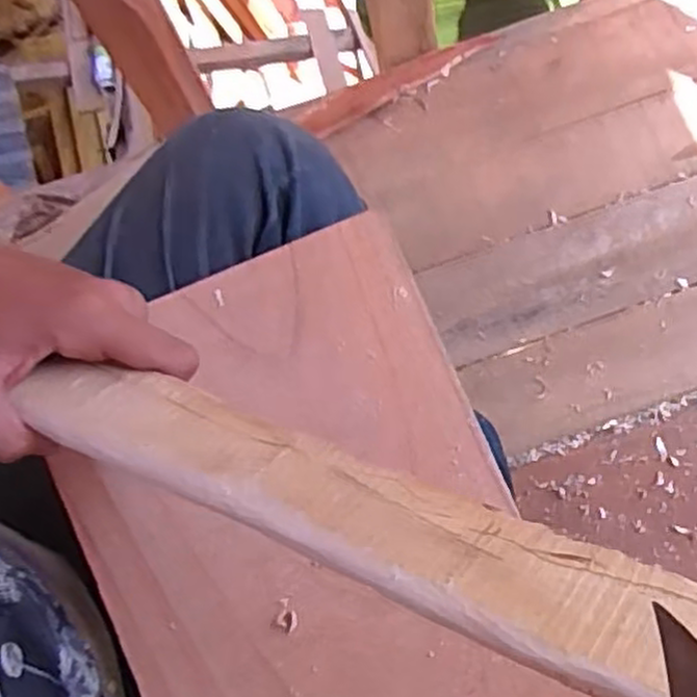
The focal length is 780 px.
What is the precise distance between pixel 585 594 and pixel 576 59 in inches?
24.32

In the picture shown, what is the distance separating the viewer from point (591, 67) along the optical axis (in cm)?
70.8

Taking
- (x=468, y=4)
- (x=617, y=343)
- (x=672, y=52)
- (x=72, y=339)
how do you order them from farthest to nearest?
(x=468, y=4) → (x=672, y=52) → (x=617, y=343) → (x=72, y=339)

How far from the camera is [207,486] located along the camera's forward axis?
0.285 meters

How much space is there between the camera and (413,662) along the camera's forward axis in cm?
37.2

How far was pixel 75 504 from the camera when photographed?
406 millimetres

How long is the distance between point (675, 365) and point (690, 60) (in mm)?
283

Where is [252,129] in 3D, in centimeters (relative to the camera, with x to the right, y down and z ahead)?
(-4.8, -11.8, 46.7)

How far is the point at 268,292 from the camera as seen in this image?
0.432 metres

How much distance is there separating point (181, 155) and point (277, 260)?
83 millimetres

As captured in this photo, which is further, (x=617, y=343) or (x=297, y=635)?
(x=617, y=343)

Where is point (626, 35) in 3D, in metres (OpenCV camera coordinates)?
(0.256, -0.282, 0.707)

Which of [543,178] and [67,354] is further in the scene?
[543,178]

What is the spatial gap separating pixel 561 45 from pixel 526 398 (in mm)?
330

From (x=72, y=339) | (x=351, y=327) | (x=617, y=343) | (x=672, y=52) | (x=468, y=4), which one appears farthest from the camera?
(x=468, y=4)

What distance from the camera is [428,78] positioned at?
72.9cm

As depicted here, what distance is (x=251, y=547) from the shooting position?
39.6cm

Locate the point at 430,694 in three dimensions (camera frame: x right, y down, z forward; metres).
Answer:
(0.040, 0.172, 0.367)

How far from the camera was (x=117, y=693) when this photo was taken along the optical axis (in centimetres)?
42.3

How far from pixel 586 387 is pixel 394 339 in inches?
10.64

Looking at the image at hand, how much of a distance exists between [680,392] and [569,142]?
248 millimetres

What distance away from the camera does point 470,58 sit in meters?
0.726

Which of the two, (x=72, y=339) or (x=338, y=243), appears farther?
(x=338, y=243)
